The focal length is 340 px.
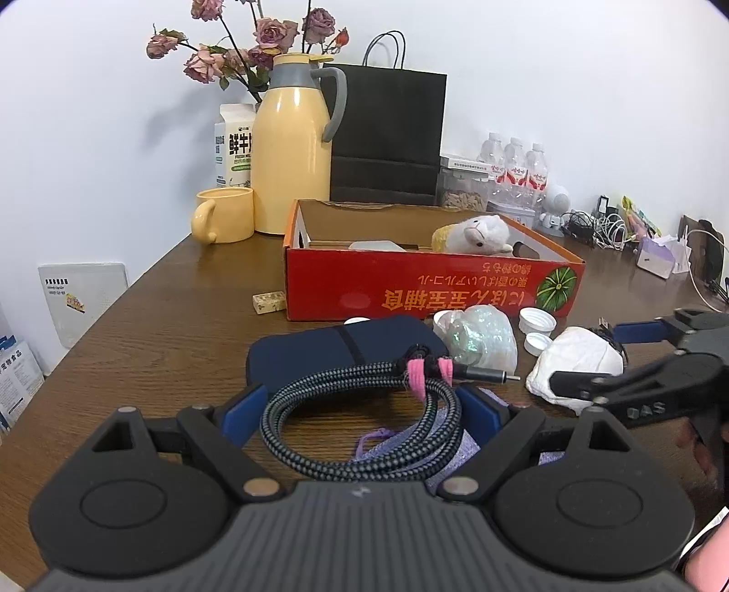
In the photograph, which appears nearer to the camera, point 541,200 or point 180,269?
point 180,269

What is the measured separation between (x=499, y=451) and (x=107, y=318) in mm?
373

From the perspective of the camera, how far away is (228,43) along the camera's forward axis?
0.570 metres

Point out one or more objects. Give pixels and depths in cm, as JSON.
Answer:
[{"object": "black paper bag", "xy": [387, 137], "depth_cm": 62.4}, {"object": "brown wooden table", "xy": [192, 292], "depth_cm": 35.2}, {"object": "white plush toy animal", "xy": [483, 232], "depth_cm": 36.4}, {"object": "dark navy soft pouch", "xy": [342, 351], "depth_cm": 22.4}, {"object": "grey handle", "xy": [339, 100], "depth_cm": 45.6}, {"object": "green pumpkin", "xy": [557, 289], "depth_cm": 33.6}]

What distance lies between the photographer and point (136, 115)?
0.624 metres

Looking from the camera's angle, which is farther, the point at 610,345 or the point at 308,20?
the point at 308,20

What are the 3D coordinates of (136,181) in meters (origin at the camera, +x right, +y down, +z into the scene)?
(-0.588, -0.321, 0.704)

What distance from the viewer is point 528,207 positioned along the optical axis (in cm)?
75.5

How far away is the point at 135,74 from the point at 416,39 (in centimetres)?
70.4

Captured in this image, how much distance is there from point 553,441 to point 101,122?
1.059 m

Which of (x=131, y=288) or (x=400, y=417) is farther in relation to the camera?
(x=131, y=288)

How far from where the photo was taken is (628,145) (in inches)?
28.39

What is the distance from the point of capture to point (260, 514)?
1.96 inches

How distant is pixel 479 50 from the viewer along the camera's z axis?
0.619 meters

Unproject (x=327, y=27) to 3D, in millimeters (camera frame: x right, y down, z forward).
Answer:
(-60, -484, 447)

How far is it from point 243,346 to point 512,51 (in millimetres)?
889

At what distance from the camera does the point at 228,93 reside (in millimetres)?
638

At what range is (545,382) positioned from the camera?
23.5 cm
